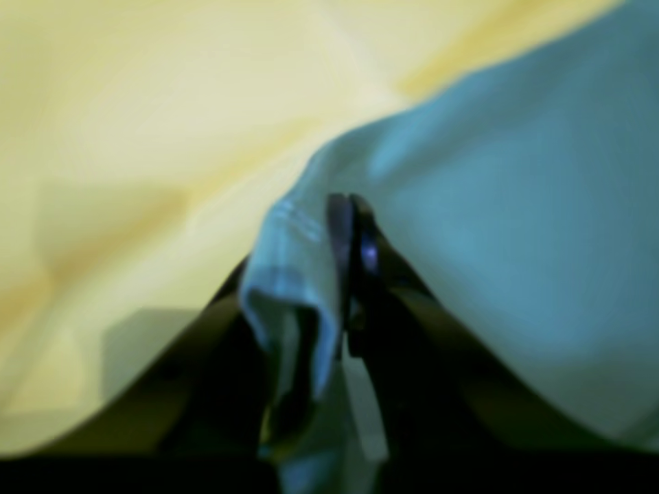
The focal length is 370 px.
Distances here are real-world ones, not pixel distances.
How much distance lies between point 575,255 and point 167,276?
16.3 centimetres

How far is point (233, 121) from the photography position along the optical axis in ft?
0.45

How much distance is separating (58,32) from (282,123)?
0.276ft

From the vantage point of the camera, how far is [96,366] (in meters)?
0.11

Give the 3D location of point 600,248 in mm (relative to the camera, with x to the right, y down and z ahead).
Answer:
(118, 1, 162)

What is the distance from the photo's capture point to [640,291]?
6.37 inches

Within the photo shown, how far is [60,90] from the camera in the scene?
125mm

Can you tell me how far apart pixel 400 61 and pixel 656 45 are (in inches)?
5.67

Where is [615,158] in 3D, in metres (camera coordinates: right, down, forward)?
(0.132, -0.041, 0.172)

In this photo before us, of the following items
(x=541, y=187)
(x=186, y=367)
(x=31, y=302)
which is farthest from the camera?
(x=541, y=187)

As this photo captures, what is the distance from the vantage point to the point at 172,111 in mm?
133

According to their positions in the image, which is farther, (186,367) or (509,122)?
(509,122)

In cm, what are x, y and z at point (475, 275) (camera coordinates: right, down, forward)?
(5.8, 1.1, 15.0)

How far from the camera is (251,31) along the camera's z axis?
149 millimetres

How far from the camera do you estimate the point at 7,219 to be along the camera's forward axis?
0.11 meters

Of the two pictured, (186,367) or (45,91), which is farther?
(45,91)

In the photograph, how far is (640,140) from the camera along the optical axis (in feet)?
0.58

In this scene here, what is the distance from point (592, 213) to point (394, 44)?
0.374 ft

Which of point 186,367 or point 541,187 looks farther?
point 541,187

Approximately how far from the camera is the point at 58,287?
116mm

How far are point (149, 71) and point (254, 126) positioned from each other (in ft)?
0.14

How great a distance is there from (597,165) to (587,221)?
0.092 feet

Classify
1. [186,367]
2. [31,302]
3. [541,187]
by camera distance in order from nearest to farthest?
[186,367] → [31,302] → [541,187]
